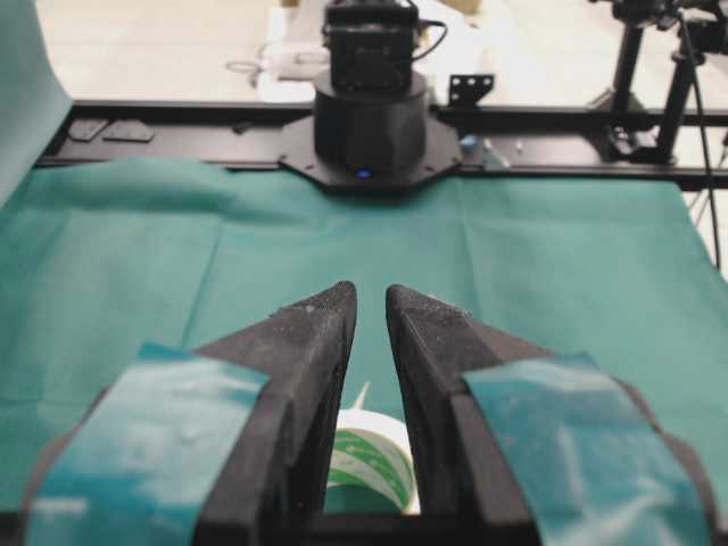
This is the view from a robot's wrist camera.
From the viewpoint of this photo, point (307,44) is 221.6 cm away.
Of the pair point (116,346) and point (614,207), the one farther out is point (614,207).
Point (85,275) appears at a camera distance of 65.7 cm.
The depth of point (255,74) is 225.1 cm.
The distance from point (85,275) to point (307,44) is 170.9 cm.
Along the camera's viewing axis, point (83,237) is 70.2 cm out.
